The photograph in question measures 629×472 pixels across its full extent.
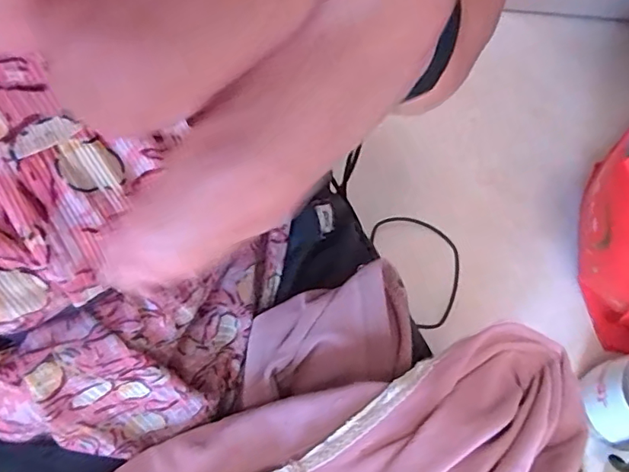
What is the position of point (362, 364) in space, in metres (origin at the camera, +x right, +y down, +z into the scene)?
(0.026, 0.070, 0.276)

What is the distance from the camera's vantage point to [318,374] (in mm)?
281

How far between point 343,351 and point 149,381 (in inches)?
3.99

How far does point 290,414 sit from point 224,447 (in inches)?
1.39

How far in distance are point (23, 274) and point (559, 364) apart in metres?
0.244

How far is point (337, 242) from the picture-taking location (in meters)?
0.338

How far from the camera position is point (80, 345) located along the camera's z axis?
0.732 ft

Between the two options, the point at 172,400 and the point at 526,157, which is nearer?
the point at 172,400

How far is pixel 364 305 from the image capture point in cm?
28.0

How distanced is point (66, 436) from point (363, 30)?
23.6 cm

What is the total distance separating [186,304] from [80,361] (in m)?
0.052

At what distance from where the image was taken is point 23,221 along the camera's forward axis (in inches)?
6.24

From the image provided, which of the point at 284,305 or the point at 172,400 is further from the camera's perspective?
the point at 284,305

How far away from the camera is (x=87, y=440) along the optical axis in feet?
0.795

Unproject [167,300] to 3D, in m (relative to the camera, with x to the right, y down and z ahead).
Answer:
(-0.069, 0.031, 0.239)

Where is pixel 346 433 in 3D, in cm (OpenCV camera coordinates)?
(1.4, 8.7, 22.3)

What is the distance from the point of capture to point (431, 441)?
211 mm

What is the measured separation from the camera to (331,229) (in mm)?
343

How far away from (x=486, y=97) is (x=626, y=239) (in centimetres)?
41.8

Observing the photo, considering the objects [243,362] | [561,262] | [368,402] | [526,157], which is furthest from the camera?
[526,157]

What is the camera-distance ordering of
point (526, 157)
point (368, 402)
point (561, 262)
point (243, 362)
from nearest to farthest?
1. point (368, 402)
2. point (243, 362)
3. point (561, 262)
4. point (526, 157)

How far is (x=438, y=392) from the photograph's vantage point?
23.1 centimetres
